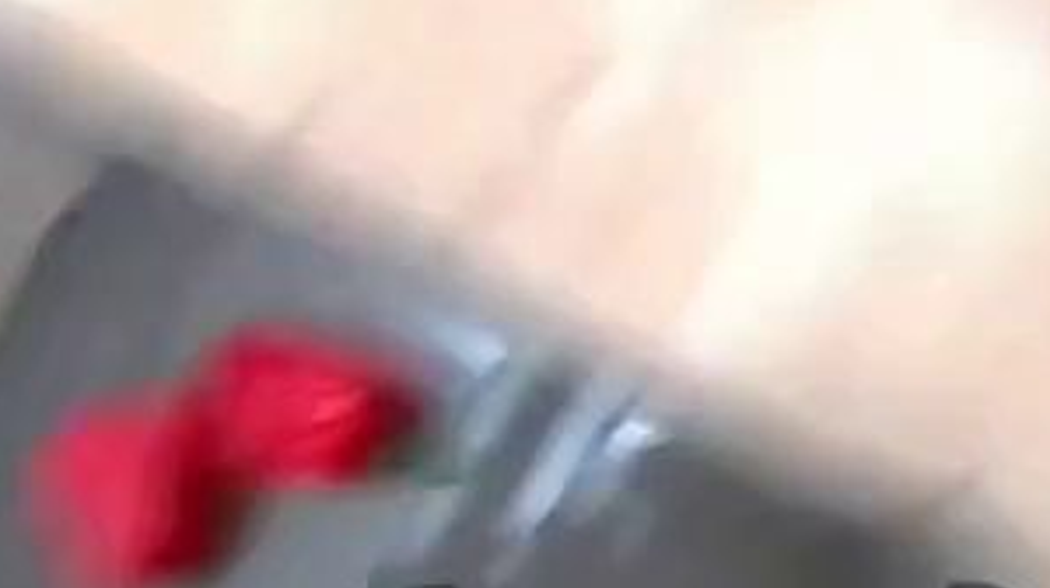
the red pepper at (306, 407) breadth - 0.024 meters
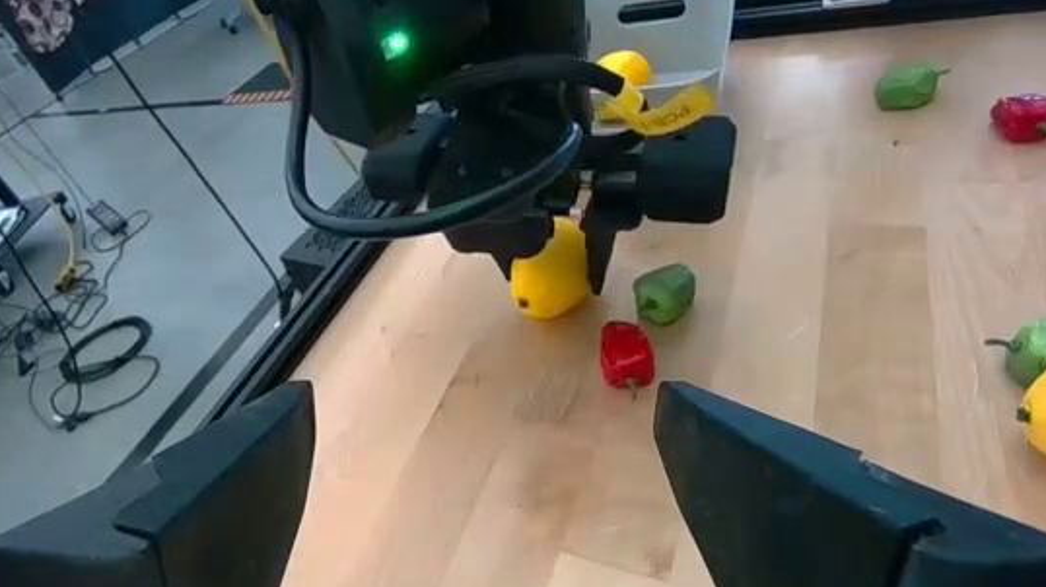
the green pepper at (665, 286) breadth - 0.033 meters
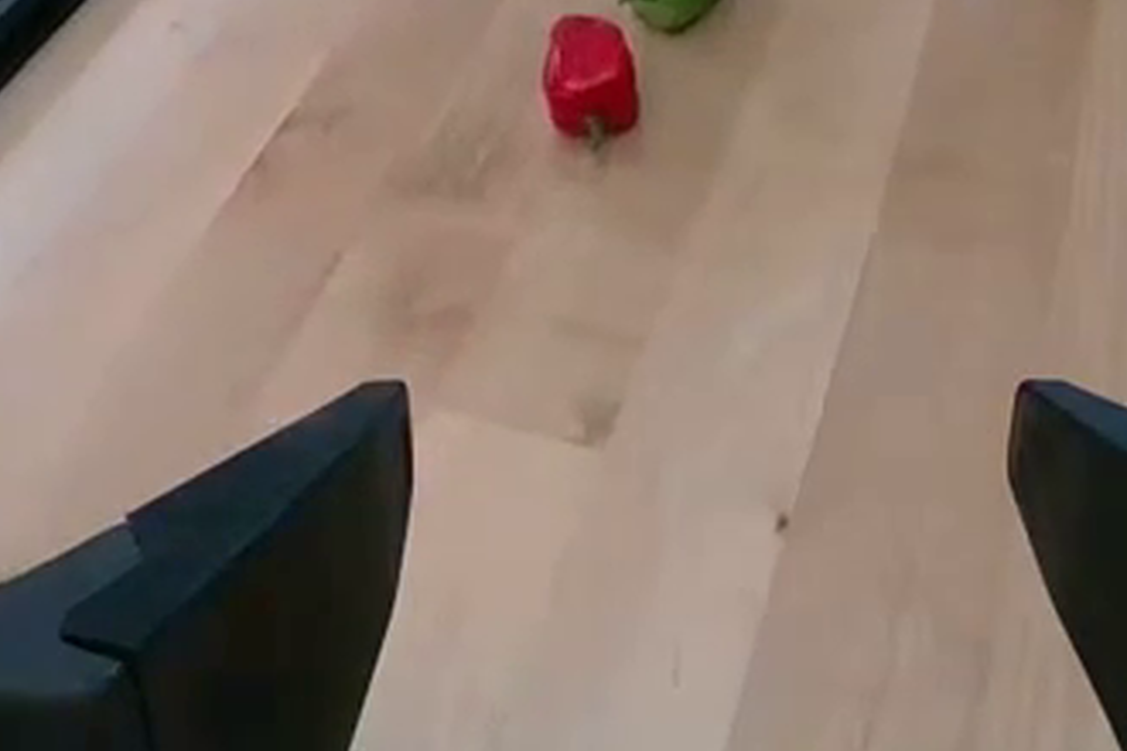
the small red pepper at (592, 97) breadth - 0.026 meters
